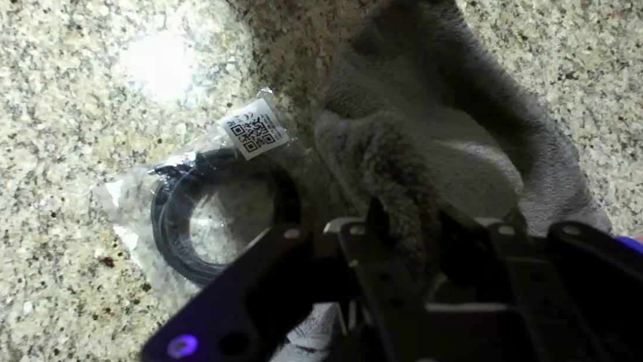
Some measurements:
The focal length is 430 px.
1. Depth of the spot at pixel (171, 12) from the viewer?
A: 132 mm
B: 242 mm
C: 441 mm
C: 441 mm
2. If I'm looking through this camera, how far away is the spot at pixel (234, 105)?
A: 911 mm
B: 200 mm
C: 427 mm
C: 427 mm
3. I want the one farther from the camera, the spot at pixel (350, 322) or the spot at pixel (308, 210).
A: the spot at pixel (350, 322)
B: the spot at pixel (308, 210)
B: the spot at pixel (308, 210)
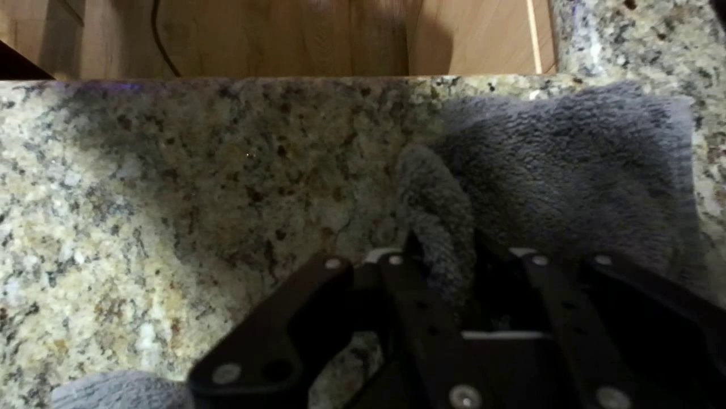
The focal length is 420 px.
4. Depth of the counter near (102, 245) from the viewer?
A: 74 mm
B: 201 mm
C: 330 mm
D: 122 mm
B: 201 mm
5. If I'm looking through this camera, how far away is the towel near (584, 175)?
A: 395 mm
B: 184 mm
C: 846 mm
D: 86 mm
B: 184 mm
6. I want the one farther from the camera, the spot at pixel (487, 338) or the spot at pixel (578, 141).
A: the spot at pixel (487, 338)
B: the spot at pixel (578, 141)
B: the spot at pixel (578, 141)
